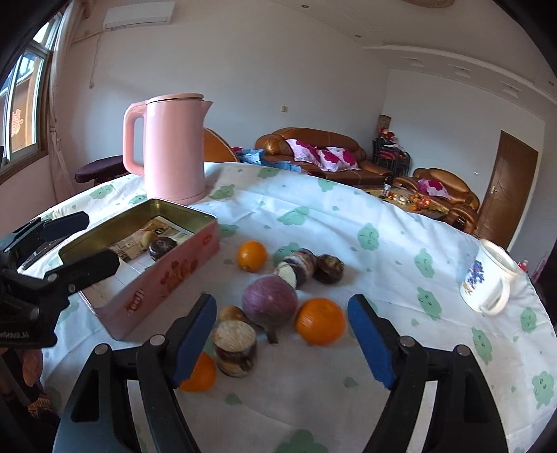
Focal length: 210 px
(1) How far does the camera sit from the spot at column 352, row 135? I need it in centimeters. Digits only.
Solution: 351.0
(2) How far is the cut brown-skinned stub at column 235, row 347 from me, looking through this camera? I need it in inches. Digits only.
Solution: 5.5
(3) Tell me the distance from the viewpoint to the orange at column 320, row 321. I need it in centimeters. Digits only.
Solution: 17.6
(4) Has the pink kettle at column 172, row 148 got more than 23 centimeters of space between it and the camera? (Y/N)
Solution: Y.
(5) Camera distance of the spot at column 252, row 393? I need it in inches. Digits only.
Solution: 5.4
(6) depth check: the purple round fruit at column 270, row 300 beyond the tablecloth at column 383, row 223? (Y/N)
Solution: N.
